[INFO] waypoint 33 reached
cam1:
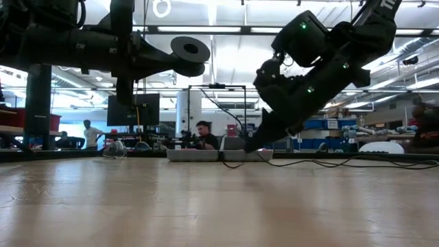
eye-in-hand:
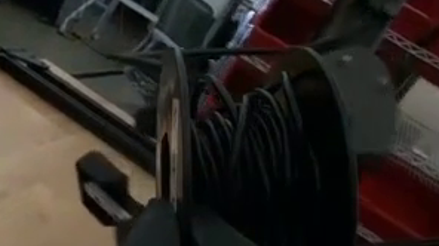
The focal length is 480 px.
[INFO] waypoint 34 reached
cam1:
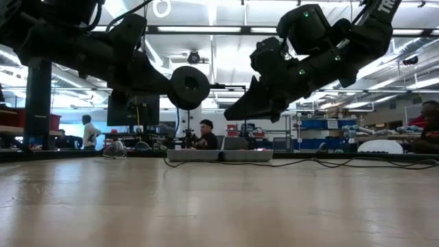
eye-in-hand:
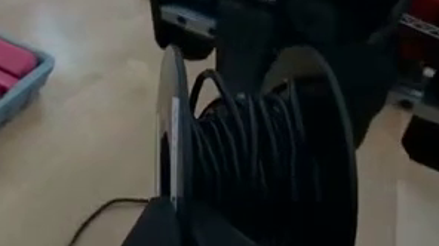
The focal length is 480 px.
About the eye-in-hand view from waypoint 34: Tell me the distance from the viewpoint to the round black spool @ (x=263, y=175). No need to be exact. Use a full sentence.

The camera depth at the round black spool @ (x=263, y=175) is 127 mm.

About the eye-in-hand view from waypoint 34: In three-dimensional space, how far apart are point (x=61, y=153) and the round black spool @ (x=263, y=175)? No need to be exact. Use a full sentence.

Measured point to point, point (x=61, y=153) and the round black spool @ (x=263, y=175) are 212 mm apart.

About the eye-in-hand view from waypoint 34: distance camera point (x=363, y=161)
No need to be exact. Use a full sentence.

The range from the camera to point (x=363, y=161) is 452 mm.

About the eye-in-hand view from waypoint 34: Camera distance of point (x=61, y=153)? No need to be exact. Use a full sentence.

The z-distance from the camera to point (x=61, y=153) is 305 mm.

